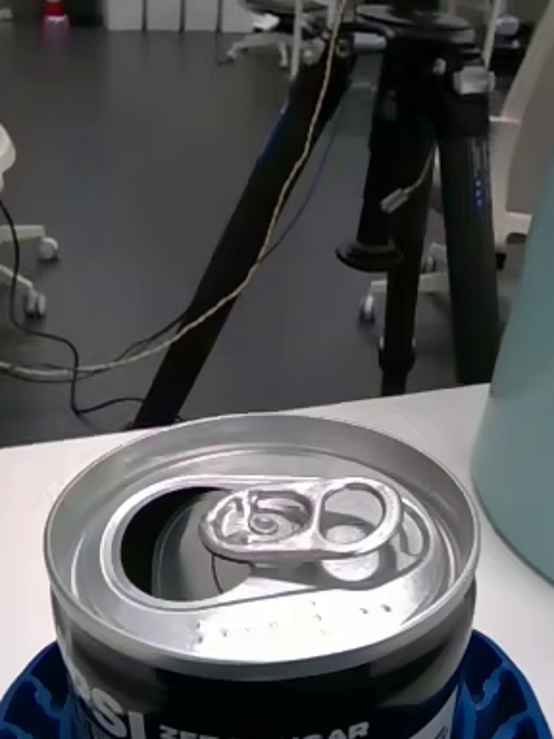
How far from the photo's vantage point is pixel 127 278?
7.684ft

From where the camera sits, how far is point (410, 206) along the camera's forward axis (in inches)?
27.85

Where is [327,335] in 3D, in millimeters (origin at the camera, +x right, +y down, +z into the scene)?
(145, -95, 2164)

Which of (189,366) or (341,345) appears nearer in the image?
(189,366)

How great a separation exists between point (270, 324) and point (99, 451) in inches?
75.07

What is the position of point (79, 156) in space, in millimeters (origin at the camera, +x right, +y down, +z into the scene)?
(-865, -932, 3326)

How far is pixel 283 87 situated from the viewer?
4732 millimetres

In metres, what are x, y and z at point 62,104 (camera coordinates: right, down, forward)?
(-1.148, -1.416, 4.058)

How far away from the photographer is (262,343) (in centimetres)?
211.3

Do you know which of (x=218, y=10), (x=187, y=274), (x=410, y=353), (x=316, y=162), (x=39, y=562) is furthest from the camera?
(x=218, y=10)

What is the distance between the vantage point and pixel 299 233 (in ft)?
9.209

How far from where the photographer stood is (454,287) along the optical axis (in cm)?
64.7

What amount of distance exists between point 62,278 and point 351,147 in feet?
6.579

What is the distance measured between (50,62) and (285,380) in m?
3.852

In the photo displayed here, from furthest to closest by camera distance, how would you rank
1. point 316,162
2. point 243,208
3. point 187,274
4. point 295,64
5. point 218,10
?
1. point 218,10
2. point 295,64
3. point 316,162
4. point 187,274
5. point 243,208

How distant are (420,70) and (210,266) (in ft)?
0.785

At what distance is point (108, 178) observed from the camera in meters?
3.109

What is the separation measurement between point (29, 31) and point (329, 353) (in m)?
4.800

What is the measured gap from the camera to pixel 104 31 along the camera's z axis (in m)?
5.898

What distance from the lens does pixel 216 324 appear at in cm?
68.6

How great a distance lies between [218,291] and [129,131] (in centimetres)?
328.1

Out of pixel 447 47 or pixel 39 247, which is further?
pixel 39 247
